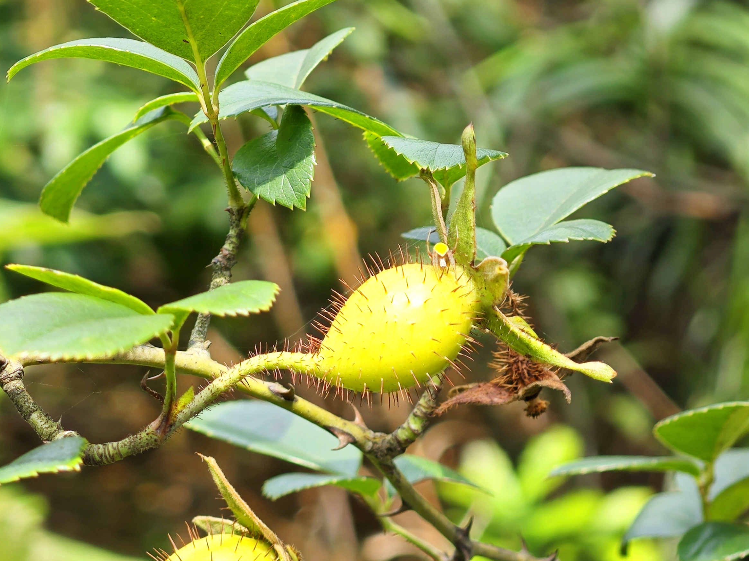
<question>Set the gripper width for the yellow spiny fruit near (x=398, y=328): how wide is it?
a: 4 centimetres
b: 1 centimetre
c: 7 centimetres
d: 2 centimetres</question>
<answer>d</answer>
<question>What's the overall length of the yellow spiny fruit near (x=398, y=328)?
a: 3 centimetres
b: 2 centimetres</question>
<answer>a</answer>
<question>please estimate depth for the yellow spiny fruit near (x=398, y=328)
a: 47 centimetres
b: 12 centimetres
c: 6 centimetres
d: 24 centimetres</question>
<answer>d</answer>
